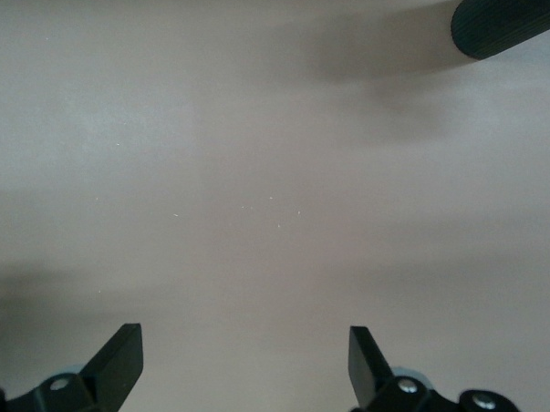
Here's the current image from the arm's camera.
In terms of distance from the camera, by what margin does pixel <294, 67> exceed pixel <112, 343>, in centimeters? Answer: 41.3
